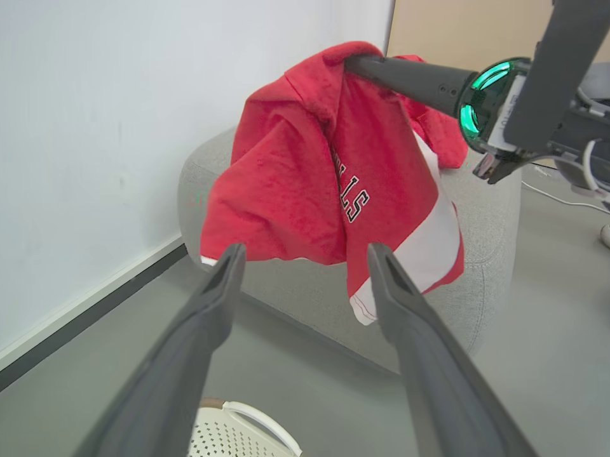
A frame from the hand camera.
<question>How much larger is the depth of pixel (567, 236) than that of pixel (369, 415) (centimetres)?</question>
<answer>about 42.4cm</answer>
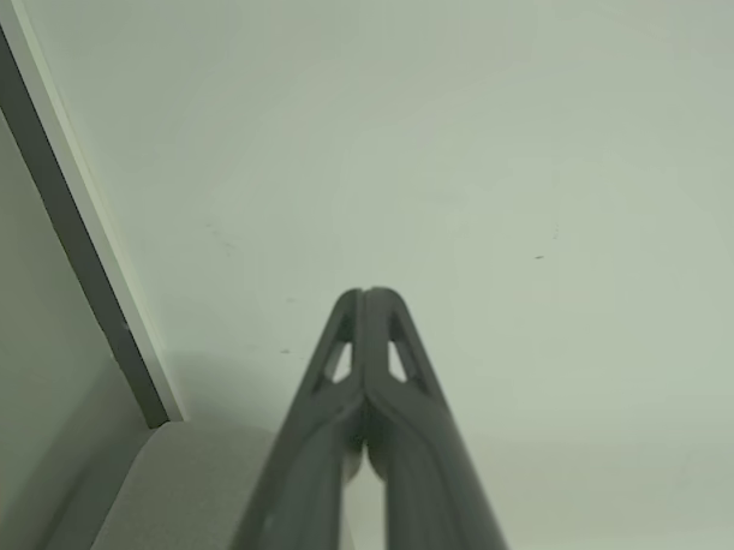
<question>How much larger is the depth of pixel (273, 382) than that of pixel (293, 67) (centimetres)?</question>
<answer>about 22.4cm</answer>
